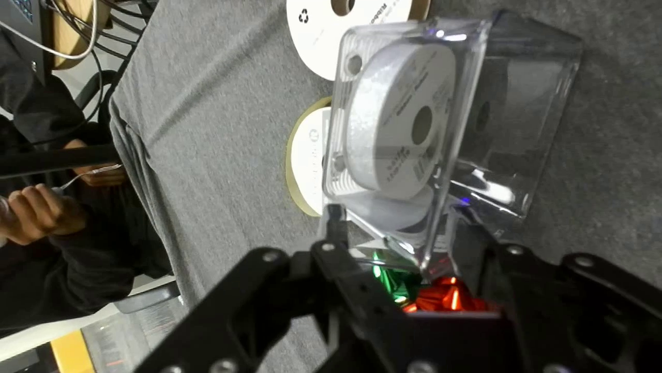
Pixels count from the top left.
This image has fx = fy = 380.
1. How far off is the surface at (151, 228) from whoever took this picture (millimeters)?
830 mm
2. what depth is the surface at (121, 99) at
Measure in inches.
20 in
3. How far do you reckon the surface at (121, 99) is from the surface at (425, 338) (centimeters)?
56 cm
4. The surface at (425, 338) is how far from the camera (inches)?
3 in
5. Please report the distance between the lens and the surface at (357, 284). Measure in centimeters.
10 cm
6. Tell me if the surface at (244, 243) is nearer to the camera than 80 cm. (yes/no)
Yes
